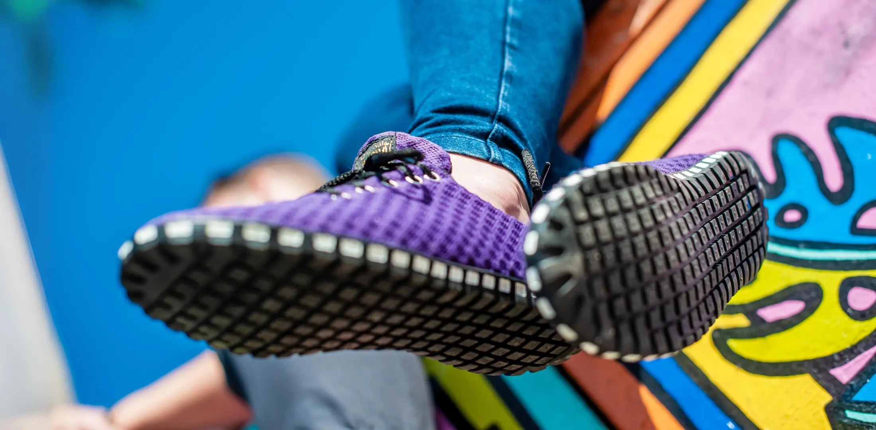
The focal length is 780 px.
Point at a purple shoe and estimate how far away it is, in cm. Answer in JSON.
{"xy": [350, 269], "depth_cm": 39.3}
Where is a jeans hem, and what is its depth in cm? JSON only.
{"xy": [485, 155], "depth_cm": 51.1}
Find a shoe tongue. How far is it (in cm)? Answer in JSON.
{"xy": [404, 143], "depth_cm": 47.7}
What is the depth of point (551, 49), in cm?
59.4
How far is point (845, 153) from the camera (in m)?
0.639
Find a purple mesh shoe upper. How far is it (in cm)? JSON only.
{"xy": [399, 214], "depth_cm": 41.6}
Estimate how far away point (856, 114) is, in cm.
64.4
